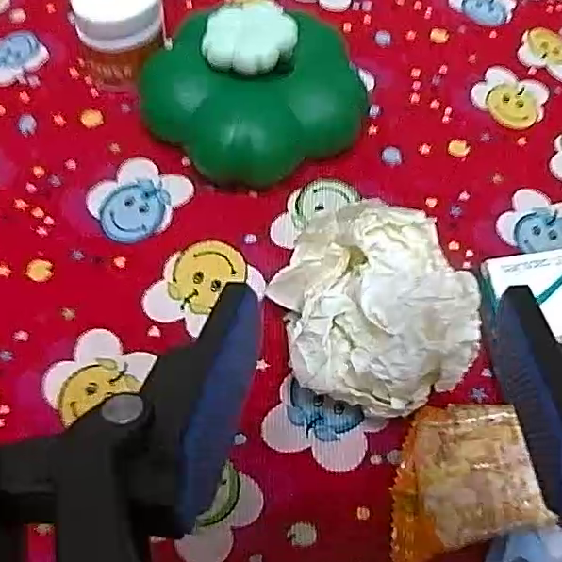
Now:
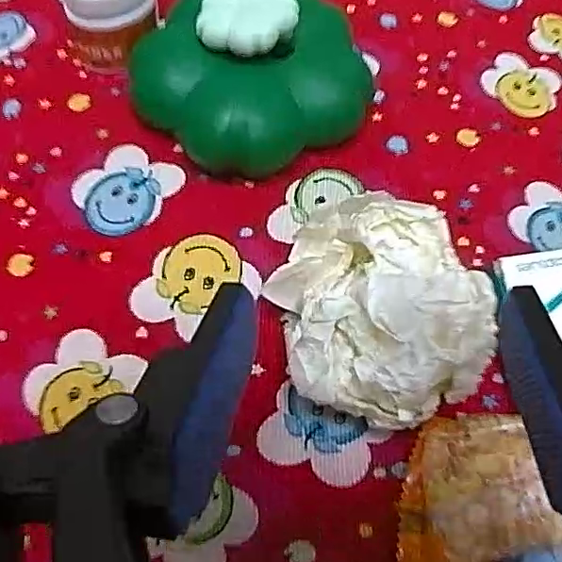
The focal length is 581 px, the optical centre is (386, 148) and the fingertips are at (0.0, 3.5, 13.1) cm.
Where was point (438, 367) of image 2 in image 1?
[425, 357]
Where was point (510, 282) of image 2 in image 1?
[498, 283]
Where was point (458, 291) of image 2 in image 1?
[445, 288]
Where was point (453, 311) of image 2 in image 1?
[439, 307]
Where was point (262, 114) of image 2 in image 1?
[264, 128]
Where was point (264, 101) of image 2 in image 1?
[266, 116]
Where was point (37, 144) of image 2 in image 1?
[52, 158]
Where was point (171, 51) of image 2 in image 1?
[178, 70]
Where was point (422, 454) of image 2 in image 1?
[415, 442]
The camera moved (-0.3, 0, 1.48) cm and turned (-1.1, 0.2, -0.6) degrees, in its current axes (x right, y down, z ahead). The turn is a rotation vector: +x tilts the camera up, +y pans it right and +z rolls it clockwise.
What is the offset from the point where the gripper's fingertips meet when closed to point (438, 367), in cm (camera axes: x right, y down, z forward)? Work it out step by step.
Match in image 1: (425, 357)
Lens distortion: significant, but it mostly cancels in the depth
With the camera's turn undone = (425, 357) rotated by (1.1, -0.2, 0.6) degrees = (421, 345)
Parallax in y = 345 − 367 = -22 px
Pixels from centre = 345 − 148 = 197 px
Depth = (focal length × move down − pixels from centre × move ahead) ÷ parallax = (581 × 0 − 197 × 1.48) ÷ (-22) = (0 − 291.56) ÷ (-22) = -291.56 ÷ (-22) = 13.3 cm
Right of the camera ≈ 1.2 cm
Down from the camera ≈ 5.3 cm
From the fingertips = (right, down, depth) − fingertips = (1.2, 5.3, 13.3) − (0.0, 3.5, 13.1) = (1.2, 1.8, 0.2) cm
Would the fingertips close on that exact spot? maybe
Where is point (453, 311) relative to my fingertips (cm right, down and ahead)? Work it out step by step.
Match in image 1: (439, 307)
Lens distortion: small
With the camera's turn undone = (439, 307) rotated by (1.1, -0.2, 0.6) degrees = (435, 296)
Parallax in x = 435 − 453 = -18 px
Pixels from centre = 435 − 386 = 49 px
Depth = (focal length × move right − pixels from centre × move ahead) ÷ parallax = (581 × (-0.3) − 49 × 1.48) ÷ (-18) = (-174.3 − 72.52) ÷ (-18) = -246.82 ÷ (-18) = 13.7 cm
Right of the camera ≈ 1.6 cm
Down from the camera ≈ 4.0 cm
From the fingertips = (right, down, depth) − fingertips = (1.6, 4.0, 13.7) − (0.0, 3.5, 13.1) = (1.6, 0.5, 0.6) cm
Would the fingertips close on that exact spot? yes
